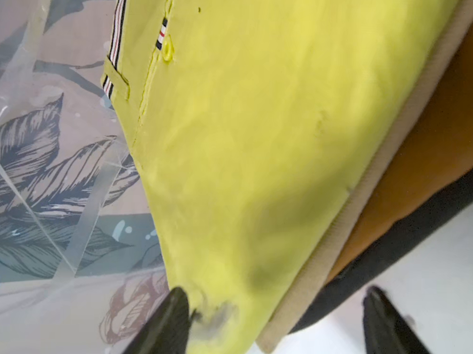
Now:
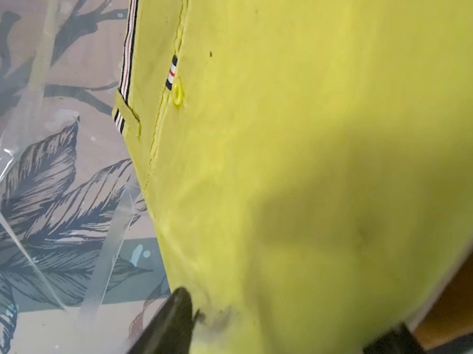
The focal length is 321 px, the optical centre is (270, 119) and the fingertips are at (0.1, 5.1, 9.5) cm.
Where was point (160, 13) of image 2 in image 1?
out of view
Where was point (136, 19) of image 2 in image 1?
out of view
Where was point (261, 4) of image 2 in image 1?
out of view
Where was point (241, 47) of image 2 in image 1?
out of view
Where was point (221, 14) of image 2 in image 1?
out of view
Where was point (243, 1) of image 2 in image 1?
out of view
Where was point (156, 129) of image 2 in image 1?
[145, 87]
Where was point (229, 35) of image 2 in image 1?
out of view
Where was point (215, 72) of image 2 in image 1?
[203, 24]
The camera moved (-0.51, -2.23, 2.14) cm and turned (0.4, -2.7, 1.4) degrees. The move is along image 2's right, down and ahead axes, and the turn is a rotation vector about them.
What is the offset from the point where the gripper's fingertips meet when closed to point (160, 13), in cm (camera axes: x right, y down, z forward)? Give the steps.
In image 1: out of view, so can't triangulate
Depth by eye: about 22.1 cm
Right of the camera: about -7.6 cm
Down from the camera: about -6.8 cm
From the fingertips = (right, down, depth) - fingertips = (-7.6, -6.8, 22.1) - (0.1, 5.1, 9.5) = (-7.7, -11.9, 12.6) cm
Between the fingers? no
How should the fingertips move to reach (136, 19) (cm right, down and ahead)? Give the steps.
In image 1: out of view, so can't triangulate
Depth by eye: about 25.3 cm
Right of the camera: about -10.6 cm
Down from the camera: about -7.3 cm
From the fingertips = (right, down, depth) - fingertips = (-10.6, -7.3, 25.3) - (0.1, 5.1, 9.5) = (-10.7, -12.4, 15.8) cm
Between the fingers? no
